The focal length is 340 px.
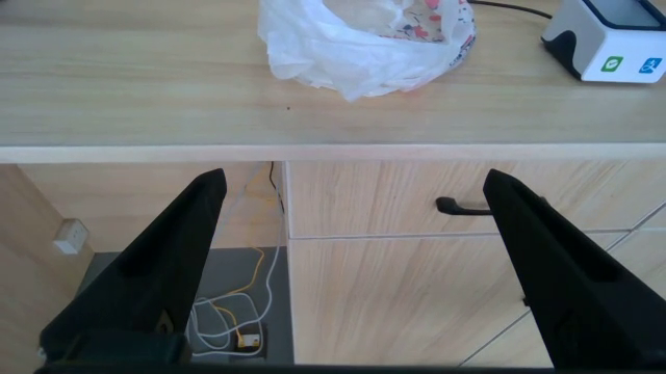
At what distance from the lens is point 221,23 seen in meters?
0.441

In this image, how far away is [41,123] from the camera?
11.56 inches

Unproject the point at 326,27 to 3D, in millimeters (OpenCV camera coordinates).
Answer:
(-5, -134, 277)

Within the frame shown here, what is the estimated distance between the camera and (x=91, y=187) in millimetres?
979

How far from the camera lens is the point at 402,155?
1.008ft

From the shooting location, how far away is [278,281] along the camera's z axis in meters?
1.196

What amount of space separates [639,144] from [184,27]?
516 mm

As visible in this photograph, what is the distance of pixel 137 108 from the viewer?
0.314m

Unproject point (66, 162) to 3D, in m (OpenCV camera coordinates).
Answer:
(-0.219, -0.024, 0.279)

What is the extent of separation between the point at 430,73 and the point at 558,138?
136 millimetres

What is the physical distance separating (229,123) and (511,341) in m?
0.805

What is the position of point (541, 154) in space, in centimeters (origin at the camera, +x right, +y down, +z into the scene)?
(19.6, -3.5, 31.7)

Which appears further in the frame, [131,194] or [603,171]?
[131,194]

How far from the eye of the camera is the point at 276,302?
3.772 ft

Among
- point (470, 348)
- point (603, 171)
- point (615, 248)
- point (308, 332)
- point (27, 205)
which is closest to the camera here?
point (603, 171)

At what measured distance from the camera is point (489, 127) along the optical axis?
327 mm

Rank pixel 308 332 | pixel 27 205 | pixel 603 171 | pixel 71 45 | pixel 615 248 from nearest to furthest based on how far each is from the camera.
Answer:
1. pixel 603 171
2. pixel 71 45
3. pixel 615 248
4. pixel 308 332
5. pixel 27 205

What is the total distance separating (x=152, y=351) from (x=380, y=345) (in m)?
0.758

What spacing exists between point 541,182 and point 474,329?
1.552 feet

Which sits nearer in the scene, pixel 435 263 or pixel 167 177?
pixel 435 263

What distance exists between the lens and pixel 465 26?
381 mm

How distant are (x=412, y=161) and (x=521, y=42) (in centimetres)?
28.7

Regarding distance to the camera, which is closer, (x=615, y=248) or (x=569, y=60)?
(x=569, y=60)
